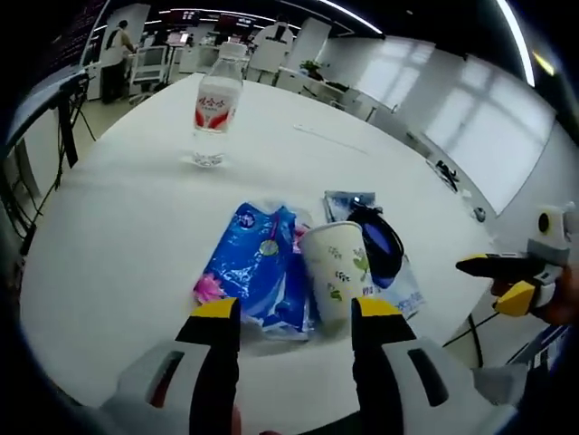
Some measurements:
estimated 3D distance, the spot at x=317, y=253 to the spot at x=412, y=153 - 51.4 inches.
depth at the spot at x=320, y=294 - 6.0 inches.
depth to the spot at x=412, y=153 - 43.2 inches.
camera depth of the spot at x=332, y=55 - 168.3 inches.
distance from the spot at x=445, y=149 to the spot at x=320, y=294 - 111.7 inches.
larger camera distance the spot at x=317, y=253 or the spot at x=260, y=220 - The spot at x=260, y=220.
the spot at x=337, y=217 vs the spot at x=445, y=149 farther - The spot at x=445, y=149.
